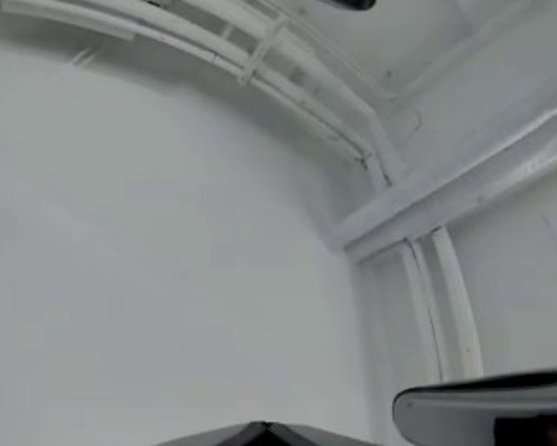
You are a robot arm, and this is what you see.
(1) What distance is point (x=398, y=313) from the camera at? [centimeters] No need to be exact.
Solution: about 152 centimeters
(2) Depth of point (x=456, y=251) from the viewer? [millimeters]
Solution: about 1377 millimeters
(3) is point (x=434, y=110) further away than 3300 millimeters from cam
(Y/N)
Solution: N
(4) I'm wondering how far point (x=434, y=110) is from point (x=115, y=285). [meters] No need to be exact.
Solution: about 2.19 meters
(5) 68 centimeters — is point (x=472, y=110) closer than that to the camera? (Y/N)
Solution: N
